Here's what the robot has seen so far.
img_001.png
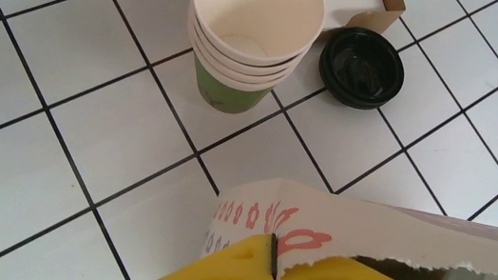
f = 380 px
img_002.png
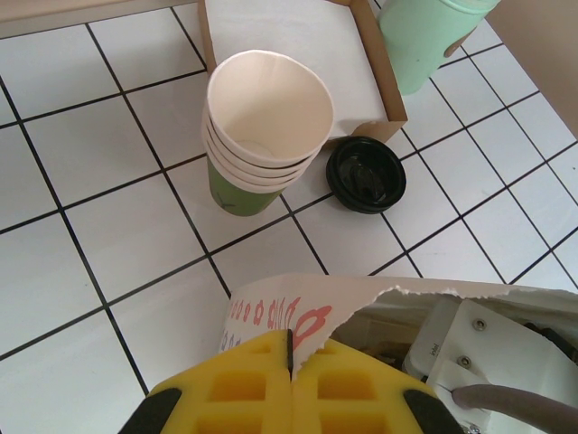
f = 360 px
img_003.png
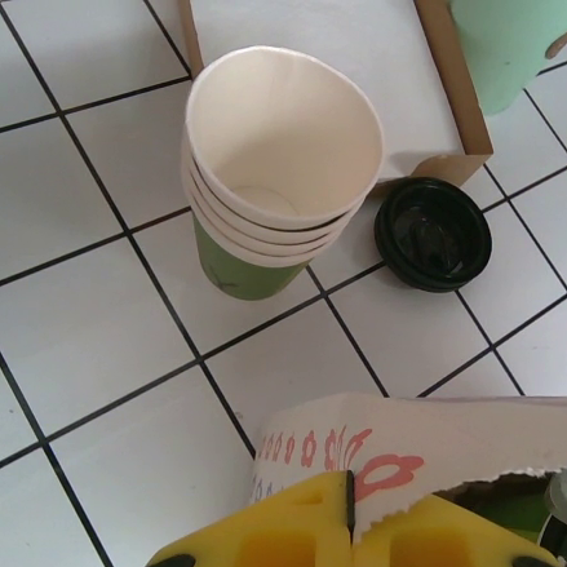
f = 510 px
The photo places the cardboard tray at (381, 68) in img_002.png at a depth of 43.5 cm.
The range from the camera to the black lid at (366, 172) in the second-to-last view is 41.1 cm.
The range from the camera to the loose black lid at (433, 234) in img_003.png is 39.9 cm.
